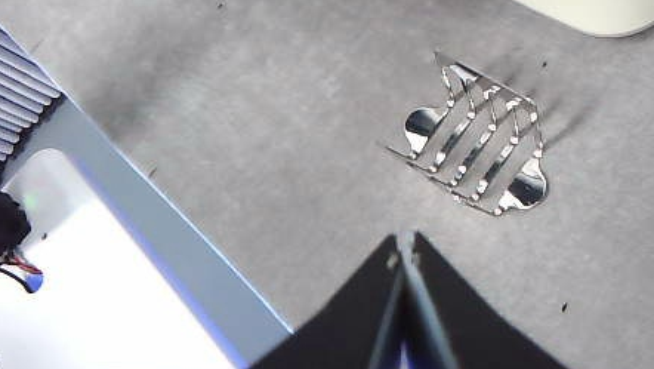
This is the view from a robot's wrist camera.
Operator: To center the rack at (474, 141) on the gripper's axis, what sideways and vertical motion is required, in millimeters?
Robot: 48 millimeters right / 109 millimeters down.
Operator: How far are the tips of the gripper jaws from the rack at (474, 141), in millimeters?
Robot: ~346 millimeters.
